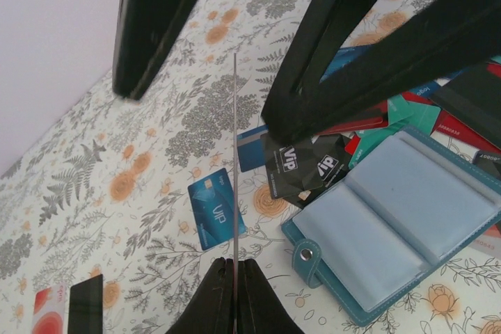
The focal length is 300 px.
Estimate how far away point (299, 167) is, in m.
0.316
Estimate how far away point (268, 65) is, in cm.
40.4
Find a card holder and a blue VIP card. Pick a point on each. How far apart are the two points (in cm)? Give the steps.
Card holder: pixel (415, 203), depth ~ 23.8 cm
Blue VIP card: pixel (210, 191), depth ~ 35.4 cm
Gap across the image ~ 17.1 cm
Depth gap = 35.4 - 23.8 = 11.6 cm
Distance = sqrt(gap across the image**2 + depth gap**2) = sqrt(17.1**2 + 11.6**2) = 20.7 cm
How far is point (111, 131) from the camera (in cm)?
48.9
